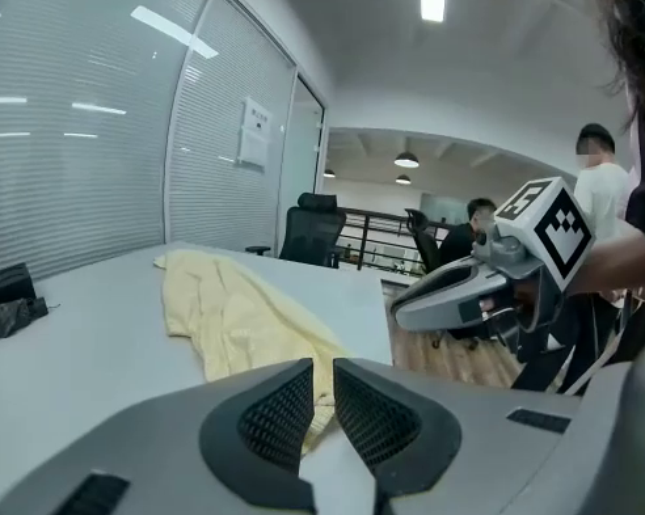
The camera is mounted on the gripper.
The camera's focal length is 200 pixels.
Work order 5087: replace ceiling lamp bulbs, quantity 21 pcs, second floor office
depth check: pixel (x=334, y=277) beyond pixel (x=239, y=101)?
No
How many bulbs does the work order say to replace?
21 pcs
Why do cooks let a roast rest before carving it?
Resting helps the meat hold on to its juices when it is cut.
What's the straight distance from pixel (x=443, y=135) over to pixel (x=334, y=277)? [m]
2.54m
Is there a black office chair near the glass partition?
Yes, a black office chair stands near the glass partition.
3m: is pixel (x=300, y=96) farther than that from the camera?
No
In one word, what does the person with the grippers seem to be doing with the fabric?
Folding
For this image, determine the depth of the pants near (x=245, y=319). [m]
0.33m
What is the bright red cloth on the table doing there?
The cloth is pale yellow, not red.
